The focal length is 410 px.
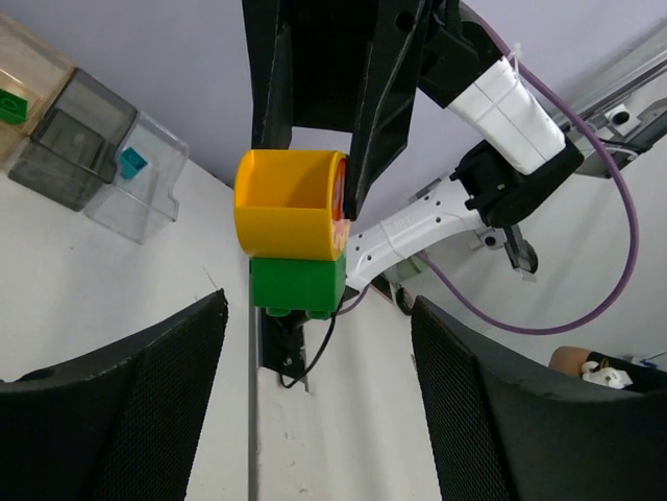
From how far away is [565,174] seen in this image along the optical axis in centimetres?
43.5

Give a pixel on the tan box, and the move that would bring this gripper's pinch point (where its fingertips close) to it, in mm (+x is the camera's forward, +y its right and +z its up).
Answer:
[26, 64], offset (324, -353, 239)

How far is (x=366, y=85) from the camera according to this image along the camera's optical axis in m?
0.159

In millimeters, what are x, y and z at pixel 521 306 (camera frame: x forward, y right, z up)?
(1408, 657, -184)

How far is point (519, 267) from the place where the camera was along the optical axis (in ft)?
2.385

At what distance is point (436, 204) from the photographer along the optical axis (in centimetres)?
51.0

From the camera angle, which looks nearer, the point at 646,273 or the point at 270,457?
the point at 270,457

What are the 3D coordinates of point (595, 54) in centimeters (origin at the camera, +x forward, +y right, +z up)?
(72.3, 47.3, 35.5)

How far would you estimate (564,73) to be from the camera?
738mm

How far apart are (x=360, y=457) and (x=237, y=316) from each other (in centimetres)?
29.7

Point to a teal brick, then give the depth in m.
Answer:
(132, 162), 0.539 m

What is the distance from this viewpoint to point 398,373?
2.945ft

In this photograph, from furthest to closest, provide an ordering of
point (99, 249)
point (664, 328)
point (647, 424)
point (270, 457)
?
point (664, 328), point (270, 457), point (99, 249), point (647, 424)

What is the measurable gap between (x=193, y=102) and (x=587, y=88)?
0.722 meters

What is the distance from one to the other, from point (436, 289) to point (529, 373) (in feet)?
4.296

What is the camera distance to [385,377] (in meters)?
0.836

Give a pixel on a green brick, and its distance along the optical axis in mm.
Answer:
[299,284], 145 mm

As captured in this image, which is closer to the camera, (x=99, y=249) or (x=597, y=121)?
(x=99, y=249)

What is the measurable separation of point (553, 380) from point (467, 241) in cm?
92.6

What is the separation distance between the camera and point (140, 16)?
0.558 meters
